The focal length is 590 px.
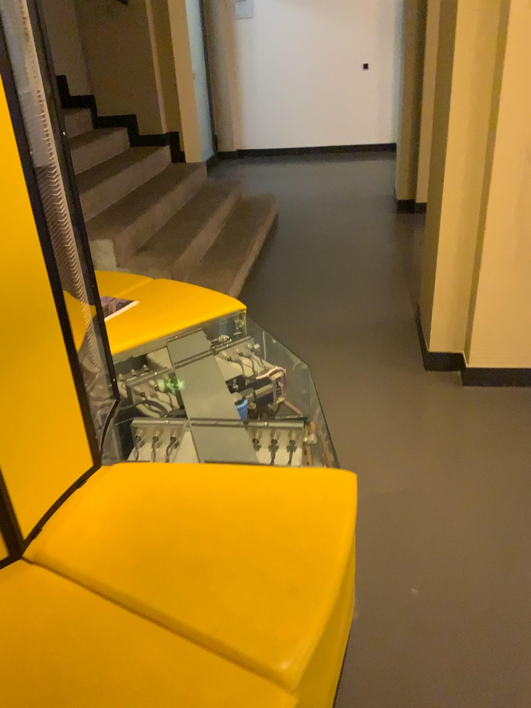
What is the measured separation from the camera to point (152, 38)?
454 cm

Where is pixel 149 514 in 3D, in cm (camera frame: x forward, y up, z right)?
(119, -34, -23)

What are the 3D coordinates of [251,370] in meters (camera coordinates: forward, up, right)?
(1.83, -0.08, -0.04)

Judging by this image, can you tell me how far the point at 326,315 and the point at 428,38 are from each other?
2500 mm

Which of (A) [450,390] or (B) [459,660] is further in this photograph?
(A) [450,390]

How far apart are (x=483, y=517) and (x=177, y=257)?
92.4 inches

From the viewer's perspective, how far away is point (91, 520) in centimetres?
119

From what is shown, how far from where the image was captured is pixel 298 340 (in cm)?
297

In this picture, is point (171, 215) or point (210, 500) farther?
point (171, 215)

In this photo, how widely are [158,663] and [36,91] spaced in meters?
1.05

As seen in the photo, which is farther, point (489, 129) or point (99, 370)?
point (489, 129)

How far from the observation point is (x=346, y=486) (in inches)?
48.7

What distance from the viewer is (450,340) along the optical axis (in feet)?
8.39

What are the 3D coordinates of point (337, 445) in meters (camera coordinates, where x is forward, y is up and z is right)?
(2.19, -0.37, 0.27)

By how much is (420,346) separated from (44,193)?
6.35 ft

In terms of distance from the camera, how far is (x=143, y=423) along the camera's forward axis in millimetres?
1602

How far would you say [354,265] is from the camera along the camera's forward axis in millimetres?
3848

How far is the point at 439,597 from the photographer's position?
1.58m

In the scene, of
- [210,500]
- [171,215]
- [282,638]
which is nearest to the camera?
[282,638]

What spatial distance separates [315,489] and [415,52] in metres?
4.31

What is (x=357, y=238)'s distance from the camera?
14.2 ft

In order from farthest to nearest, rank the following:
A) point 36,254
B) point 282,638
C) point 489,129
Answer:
point 489,129
point 36,254
point 282,638

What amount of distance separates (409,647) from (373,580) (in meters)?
0.21
